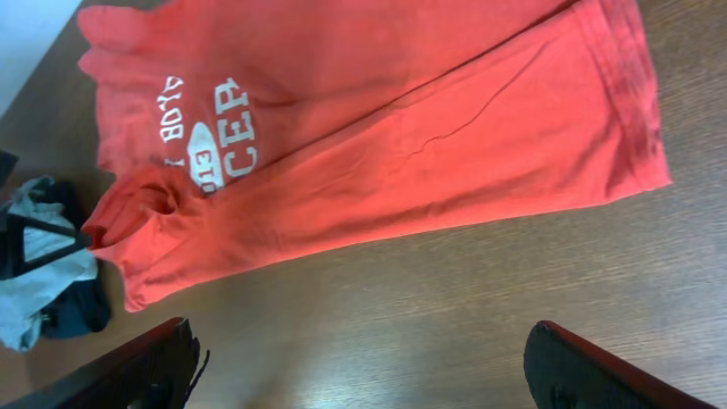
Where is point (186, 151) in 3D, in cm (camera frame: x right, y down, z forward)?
(-22.6, -6.7, 47.8)

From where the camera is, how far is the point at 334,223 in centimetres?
36.9

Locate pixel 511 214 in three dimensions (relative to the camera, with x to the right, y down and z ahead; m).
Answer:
(0.118, 0.009, 0.287)

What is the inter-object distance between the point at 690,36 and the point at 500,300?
220mm

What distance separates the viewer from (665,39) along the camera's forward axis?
0.785 ft

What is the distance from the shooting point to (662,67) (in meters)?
0.241

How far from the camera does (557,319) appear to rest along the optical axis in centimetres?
28.3

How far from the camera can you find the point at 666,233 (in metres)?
0.246

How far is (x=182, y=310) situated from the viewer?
0.515 m

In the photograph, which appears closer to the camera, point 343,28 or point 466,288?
point 466,288

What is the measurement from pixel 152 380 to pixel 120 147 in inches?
22.52

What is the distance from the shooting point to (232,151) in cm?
43.7

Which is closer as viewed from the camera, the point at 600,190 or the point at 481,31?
the point at 600,190

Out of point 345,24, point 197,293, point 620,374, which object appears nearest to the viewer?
point 620,374

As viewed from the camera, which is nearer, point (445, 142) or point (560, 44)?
point (560, 44)

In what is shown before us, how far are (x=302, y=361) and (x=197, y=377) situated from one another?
198 millimetres

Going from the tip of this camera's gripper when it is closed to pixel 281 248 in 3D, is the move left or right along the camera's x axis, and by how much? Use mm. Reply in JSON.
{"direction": "left", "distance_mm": 86}

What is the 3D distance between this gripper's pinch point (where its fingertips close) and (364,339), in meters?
0.295

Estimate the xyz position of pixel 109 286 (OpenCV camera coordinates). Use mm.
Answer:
(-416, 139, 606)

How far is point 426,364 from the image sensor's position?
33.9cm

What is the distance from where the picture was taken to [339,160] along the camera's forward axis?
364mm

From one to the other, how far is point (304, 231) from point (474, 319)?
18.5cm

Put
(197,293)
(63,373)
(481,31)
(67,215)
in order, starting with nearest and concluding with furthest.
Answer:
(481,31) < (197,293) < (67,215) < (63,373)

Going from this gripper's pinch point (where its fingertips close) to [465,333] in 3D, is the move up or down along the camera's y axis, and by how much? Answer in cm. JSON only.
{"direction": "down", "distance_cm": 7.9}

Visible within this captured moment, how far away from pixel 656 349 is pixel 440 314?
15.4 centimetres

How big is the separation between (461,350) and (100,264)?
60.2 centimetres

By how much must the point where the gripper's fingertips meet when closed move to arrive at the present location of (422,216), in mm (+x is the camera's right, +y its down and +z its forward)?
(55, -23, 230)
